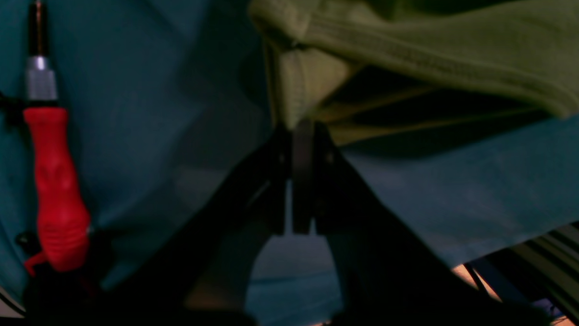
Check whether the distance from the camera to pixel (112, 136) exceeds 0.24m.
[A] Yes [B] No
B

